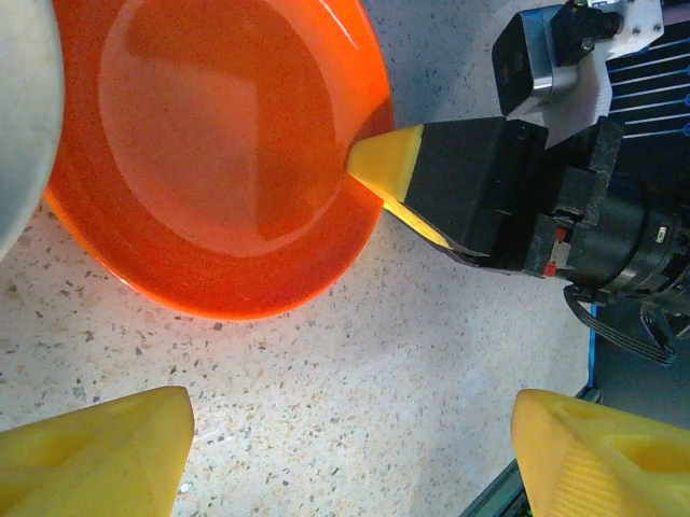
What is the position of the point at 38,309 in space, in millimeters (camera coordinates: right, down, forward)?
(-92, 15, 124)

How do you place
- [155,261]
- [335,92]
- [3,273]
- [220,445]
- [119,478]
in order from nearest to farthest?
[119,478], [3,273], [155,261], [220,445], [335,92]

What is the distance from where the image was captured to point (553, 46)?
0.191 m

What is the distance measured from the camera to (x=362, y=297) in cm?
22.9

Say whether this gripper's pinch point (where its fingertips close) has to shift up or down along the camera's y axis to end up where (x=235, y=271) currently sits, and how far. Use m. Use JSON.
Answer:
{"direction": "up", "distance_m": 0.029}

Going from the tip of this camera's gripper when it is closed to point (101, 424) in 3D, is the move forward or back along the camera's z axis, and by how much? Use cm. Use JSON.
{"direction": "back", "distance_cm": 2.1}

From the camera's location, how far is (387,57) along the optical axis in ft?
0.762

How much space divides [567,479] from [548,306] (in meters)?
0.410

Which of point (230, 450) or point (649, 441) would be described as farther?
point (230, 450)

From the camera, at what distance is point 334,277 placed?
185mm

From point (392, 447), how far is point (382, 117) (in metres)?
0.192

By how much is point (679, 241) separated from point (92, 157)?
23.5 centimetres

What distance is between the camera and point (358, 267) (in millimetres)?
225

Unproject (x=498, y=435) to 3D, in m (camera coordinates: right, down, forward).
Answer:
(0.136, 0.157, 0.368)

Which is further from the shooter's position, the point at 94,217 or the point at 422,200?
the point at 422,200

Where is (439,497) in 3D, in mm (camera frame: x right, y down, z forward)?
(68, 173, 300)

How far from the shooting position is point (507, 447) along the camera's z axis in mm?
383

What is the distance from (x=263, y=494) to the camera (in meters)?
0.188

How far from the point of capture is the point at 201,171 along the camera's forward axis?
15.5 cm

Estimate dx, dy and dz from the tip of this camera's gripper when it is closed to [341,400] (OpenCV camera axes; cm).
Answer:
(-0.3, 4.1, 12.8)

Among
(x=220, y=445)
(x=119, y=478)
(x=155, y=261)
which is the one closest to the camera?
(x=119, y=478)

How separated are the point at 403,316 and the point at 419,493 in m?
0.127

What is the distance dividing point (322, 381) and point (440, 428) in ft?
0.426

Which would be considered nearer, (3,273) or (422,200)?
(3,273)

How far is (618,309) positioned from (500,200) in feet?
1.727

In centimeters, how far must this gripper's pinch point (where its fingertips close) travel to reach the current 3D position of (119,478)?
4.6

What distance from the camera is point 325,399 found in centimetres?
21.2
